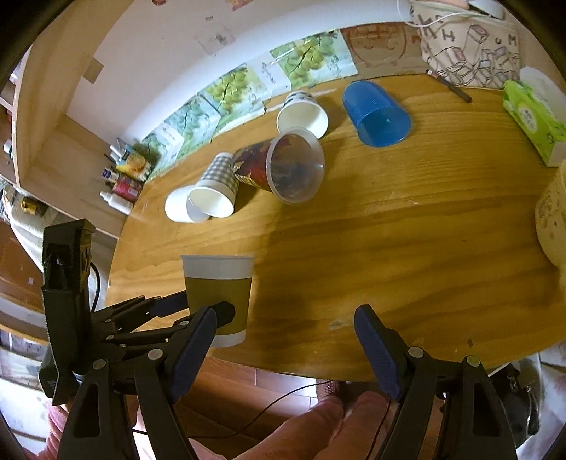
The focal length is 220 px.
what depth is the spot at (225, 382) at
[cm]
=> 105.7cm
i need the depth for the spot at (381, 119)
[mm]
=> 213mm
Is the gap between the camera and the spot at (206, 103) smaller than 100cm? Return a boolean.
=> true
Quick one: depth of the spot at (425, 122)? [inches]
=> 8.8in
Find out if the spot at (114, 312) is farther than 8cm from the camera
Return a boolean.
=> true
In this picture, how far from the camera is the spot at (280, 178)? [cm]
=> 22.9cm
